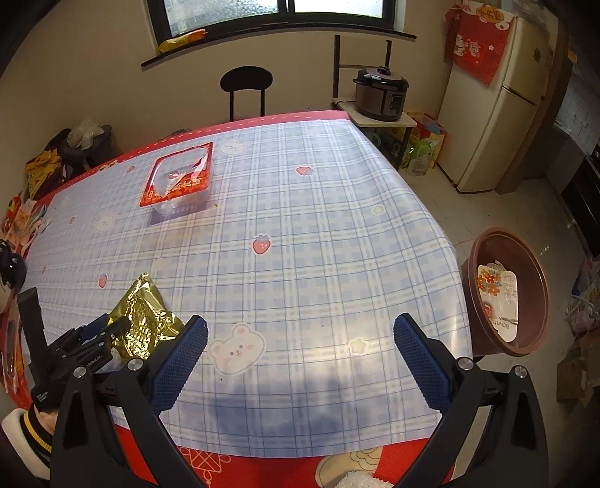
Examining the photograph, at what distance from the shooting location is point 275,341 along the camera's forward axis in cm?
24.7

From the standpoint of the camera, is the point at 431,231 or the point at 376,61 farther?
the point at 376,61

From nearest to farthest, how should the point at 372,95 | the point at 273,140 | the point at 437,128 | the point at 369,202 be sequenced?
1. the point at 369,202
2. the point at 273,140
3. the point at 372,95
4. the point at 437,128

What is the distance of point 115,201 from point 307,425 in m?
0.56

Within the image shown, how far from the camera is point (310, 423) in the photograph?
0.641 ft

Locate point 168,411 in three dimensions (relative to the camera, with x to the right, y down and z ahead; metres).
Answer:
(-0.160, 0.199, 0.199)

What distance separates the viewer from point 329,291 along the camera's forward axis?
0.27 m

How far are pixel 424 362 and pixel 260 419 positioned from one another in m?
0.21

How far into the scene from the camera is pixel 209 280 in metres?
0.29

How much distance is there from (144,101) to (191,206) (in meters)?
1.16

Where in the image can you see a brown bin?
(506, 300)

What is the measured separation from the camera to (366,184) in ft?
1.16

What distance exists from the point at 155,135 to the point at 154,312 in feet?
4.44

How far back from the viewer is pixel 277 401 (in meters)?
0.21

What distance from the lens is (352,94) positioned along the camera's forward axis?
3.965ft

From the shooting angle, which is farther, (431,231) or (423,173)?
(423,173)

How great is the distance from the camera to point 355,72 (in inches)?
42.19

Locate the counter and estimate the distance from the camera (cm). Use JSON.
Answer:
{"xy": [319, 233], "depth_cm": 31.7}

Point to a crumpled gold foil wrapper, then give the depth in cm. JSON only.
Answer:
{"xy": [144, 319], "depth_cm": 23.7}

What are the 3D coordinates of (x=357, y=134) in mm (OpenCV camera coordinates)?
(122, -240, 427)
